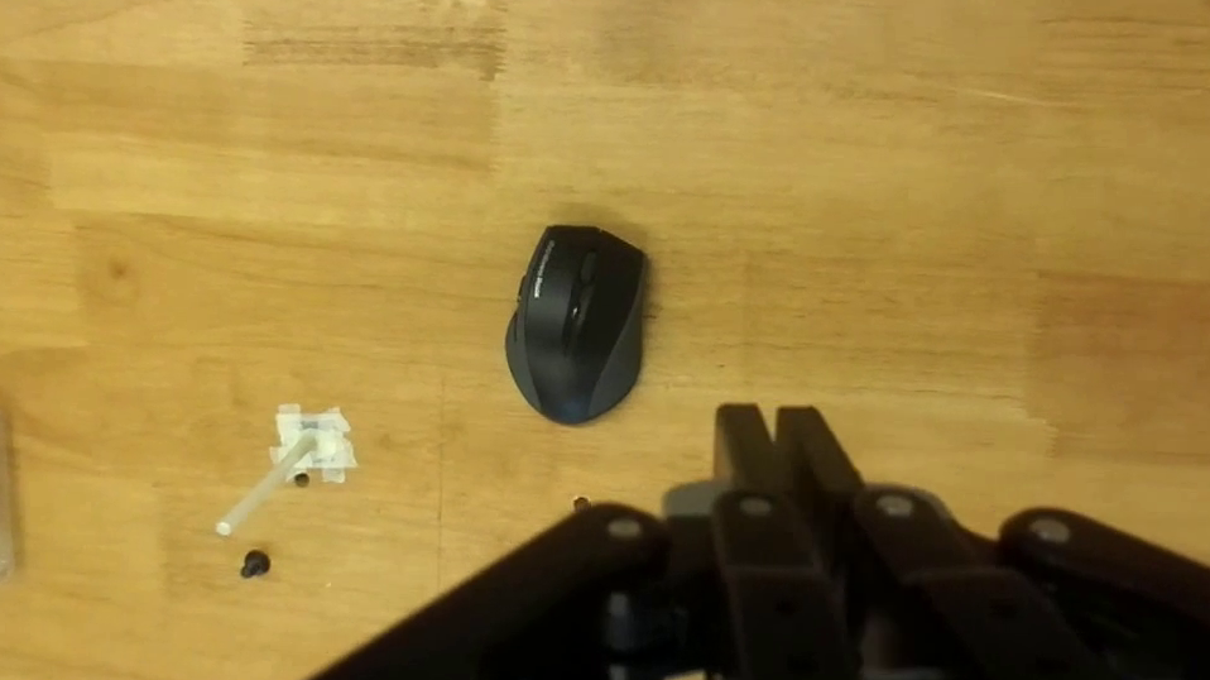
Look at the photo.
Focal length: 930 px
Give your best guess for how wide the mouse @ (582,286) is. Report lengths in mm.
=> I'd say 66 mm.
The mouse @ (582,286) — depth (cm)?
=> Somewhere near 45.1 cm.
